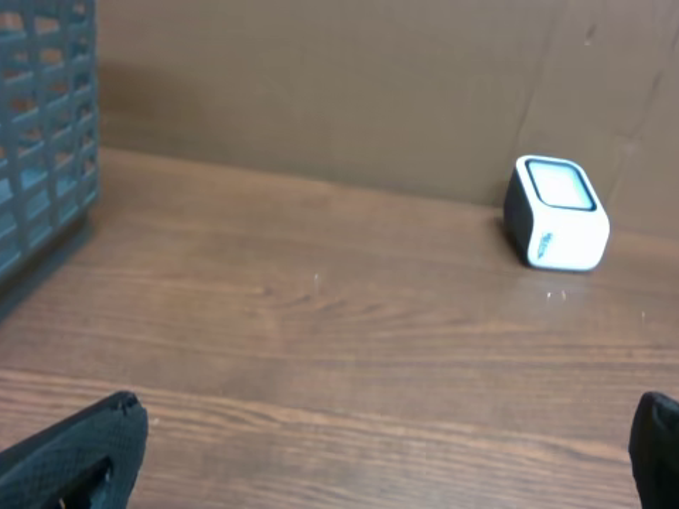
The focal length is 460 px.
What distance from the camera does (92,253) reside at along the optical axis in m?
0.43

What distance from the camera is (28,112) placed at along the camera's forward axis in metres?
0.31

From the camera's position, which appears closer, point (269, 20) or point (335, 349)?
point (335, 349)

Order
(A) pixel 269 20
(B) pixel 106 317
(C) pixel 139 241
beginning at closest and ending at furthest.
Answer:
(B) pixel 106 317, (C) pixel 139 241, (A) pixel 269 20

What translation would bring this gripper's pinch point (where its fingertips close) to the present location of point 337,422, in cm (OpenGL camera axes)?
(-0.9, -7.4, -20.2)

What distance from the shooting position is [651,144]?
55.4cm

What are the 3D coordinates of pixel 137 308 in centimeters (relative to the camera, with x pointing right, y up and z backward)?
(-15.4, -4.2, -36.9)

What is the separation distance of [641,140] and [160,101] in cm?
62.5

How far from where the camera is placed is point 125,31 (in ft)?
1.92

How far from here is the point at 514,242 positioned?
1.741ft

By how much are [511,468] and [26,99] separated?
15.05 inches

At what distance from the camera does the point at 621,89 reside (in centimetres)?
52.7

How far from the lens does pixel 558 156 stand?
57.8 centimetres

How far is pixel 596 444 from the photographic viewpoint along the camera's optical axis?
297 mm

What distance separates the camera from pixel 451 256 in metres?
0.49

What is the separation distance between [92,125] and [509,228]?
0.44m

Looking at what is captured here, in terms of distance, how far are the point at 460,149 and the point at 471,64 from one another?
105 millimetres

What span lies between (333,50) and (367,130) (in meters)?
0.10

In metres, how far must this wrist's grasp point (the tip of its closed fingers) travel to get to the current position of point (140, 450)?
0.05

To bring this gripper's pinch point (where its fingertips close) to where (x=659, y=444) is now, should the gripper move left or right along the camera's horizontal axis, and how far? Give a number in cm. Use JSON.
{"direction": "right", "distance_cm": 4.5}

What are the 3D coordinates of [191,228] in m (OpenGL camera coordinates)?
(-0.149, 0.027, -0.483)

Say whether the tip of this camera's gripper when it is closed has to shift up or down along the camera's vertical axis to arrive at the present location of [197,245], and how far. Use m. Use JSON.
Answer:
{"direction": "up", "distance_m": 0.043}

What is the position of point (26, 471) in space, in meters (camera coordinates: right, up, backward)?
(-0.044, -0.031, -0.068)

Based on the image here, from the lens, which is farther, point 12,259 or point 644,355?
point 644,355

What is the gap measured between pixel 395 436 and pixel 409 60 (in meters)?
0.44

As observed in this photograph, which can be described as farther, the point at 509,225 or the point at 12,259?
the point at 509,225

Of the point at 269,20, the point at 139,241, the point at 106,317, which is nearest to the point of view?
the point at 106,317
